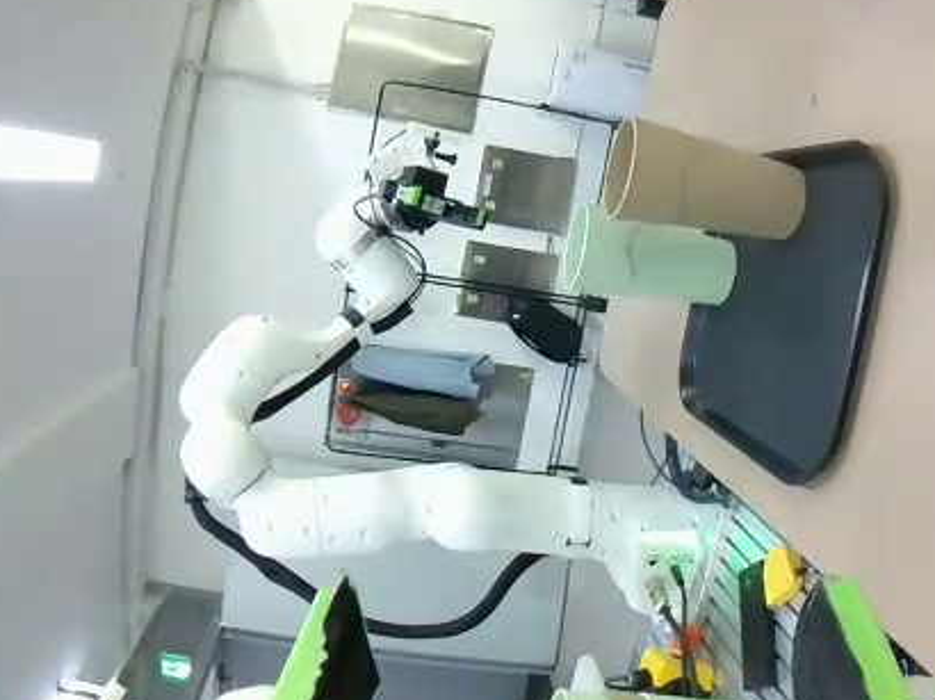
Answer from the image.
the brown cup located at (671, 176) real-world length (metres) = 0.167
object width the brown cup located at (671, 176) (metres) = 0.069
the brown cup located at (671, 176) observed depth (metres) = 0.630
